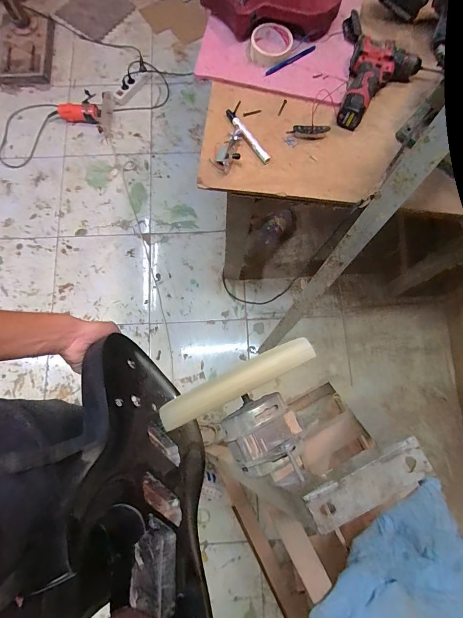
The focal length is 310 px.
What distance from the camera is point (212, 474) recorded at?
43.63 inches

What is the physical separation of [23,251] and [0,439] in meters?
1.182

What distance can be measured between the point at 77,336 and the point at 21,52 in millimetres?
1775

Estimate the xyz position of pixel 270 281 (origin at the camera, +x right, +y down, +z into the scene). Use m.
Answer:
(0.163, -0.114, 1.313)

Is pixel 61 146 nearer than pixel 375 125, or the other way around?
pixel 375 125

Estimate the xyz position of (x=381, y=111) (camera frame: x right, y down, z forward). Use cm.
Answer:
(32.0, -42.1, 67.0)

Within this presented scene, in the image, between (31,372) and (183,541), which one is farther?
(31,372)

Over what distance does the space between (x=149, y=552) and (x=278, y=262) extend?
1146mm

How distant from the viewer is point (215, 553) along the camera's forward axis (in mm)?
1089

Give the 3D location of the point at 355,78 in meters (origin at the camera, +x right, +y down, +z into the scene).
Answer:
(0.258, -0.479, 0.651)

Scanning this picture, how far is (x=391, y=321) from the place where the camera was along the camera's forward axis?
130.5cm

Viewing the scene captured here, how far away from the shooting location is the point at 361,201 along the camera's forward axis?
2.020 ft

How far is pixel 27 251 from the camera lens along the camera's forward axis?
4.355ft

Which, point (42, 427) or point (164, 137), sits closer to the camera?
point (42, 427)

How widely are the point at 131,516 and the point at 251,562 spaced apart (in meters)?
0.995

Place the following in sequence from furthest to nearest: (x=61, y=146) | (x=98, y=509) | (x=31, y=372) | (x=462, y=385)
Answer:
(x=61, y=146) → (x=31, y=372) → (x=462, y=385) → (x=98, y=509)

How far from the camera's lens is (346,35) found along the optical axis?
69.6cm

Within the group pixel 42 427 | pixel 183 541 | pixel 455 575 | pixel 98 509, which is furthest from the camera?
pixel 455 575

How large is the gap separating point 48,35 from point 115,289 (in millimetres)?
1251

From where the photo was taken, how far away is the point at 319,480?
39.1cm

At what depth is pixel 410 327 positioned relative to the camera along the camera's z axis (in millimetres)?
1299

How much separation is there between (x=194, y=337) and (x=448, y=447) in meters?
1.083

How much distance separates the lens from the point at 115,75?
4.998 ft
